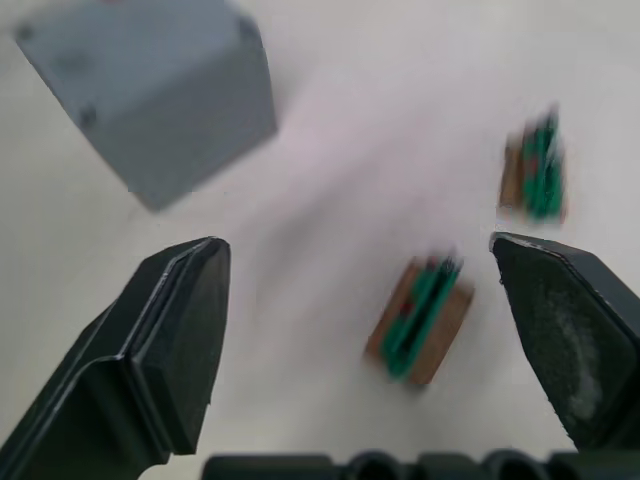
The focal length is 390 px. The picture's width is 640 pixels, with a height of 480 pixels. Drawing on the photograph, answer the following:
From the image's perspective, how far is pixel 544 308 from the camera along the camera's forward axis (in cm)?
7.8

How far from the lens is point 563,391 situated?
0.072 meters

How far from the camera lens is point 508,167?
6.64 inches

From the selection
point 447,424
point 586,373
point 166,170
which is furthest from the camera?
point 166,170

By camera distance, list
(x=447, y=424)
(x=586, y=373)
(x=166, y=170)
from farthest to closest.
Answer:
(x=166, y=170), (x=447, y=424), (x=586, y=373)

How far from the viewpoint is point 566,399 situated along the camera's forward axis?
0.072m

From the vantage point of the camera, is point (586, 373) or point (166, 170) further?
point (166, 170)

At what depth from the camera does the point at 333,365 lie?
133 millimetres

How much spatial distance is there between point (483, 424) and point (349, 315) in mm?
54

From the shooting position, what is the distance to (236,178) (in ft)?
0.573

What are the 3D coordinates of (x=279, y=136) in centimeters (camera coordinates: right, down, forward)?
(-1.9, -4.8, 18.5)

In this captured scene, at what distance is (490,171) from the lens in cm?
16.9

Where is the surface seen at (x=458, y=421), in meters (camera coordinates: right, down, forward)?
(0.043, 0.057, 0.120)

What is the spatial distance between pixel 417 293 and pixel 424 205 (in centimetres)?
4.4

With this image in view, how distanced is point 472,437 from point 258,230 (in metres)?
0.105

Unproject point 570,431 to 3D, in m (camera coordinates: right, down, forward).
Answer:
(0.046, 0.035, 0.070)

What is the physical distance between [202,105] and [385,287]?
10.0 centimetres

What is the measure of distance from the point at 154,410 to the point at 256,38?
0.137 metres

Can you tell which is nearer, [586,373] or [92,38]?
[586,373]

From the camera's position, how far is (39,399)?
0.175ft

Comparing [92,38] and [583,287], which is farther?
[92,38]

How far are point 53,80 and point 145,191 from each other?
51 millimetres

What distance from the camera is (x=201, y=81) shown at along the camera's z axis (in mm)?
145
